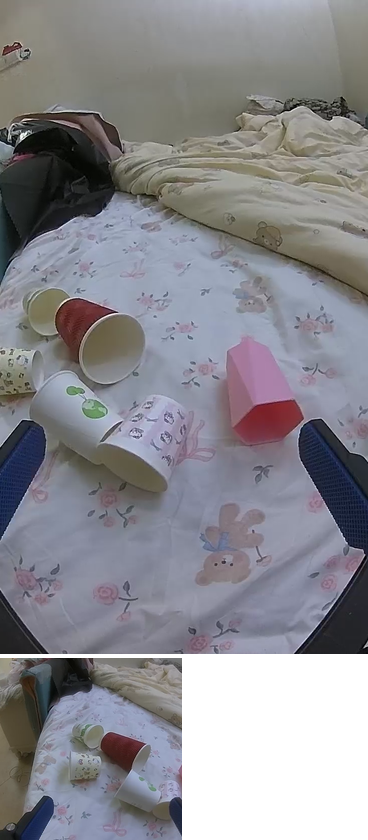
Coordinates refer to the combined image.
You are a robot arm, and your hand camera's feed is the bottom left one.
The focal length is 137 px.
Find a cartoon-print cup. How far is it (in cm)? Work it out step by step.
Pixel: (85, 768)
Edge pixels: (69, 766), (101, 766)
Apparent span = 101 − 69 = 32 px
True span ≈ 7.1 cm
Depth = focal length × true span ÷ apparent span = 137 × 7.1 ÷ 32 = 30.4 cm
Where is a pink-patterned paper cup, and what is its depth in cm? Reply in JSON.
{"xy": [167, 800], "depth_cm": 23.8}
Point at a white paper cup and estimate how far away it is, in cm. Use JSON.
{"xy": [137, 791], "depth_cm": 25.1}
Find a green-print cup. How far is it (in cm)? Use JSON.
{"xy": [88, 734], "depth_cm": 36.7}
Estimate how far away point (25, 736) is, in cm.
75.0
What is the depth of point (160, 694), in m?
0.59
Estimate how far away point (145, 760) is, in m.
0.35
